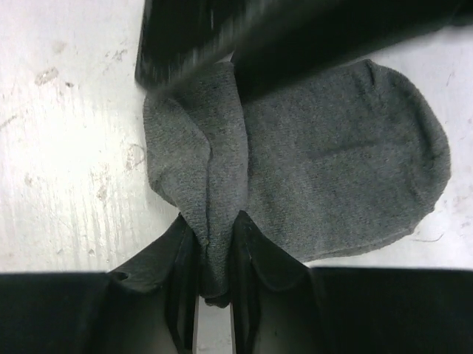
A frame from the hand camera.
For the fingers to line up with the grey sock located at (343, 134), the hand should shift 6.7 centimeters to the right.
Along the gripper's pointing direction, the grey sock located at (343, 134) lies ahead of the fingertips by 4.2 centimeters.
